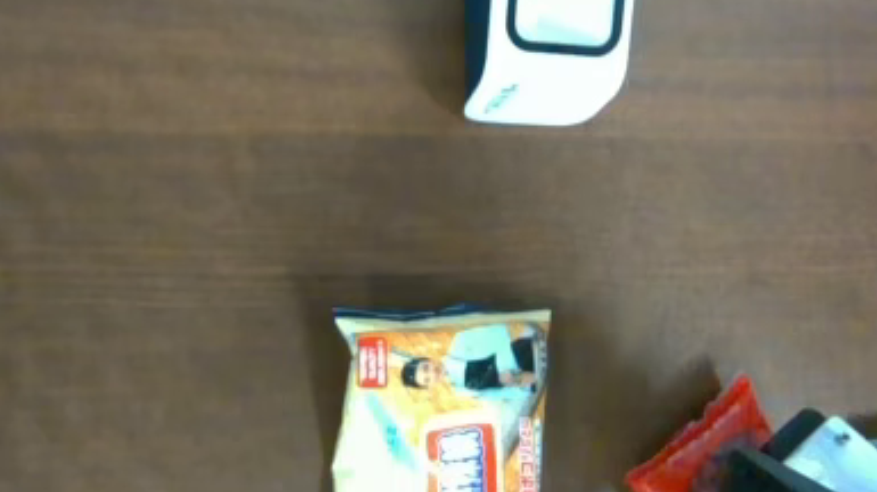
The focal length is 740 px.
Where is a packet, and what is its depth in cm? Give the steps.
Location: (438, 449)
Edge pixels: (333, 477), (538, 474)
Size in the image = √((538 - 333)² + (477 - 474)²) = 205 px
Real size ≈ 11.6 cm
Depth = focal length × real size / size in the image = 740 × 11.6 / 205 = 41.9 cm
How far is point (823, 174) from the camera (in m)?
0.535
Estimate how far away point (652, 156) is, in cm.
50.7
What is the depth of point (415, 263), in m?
0.462
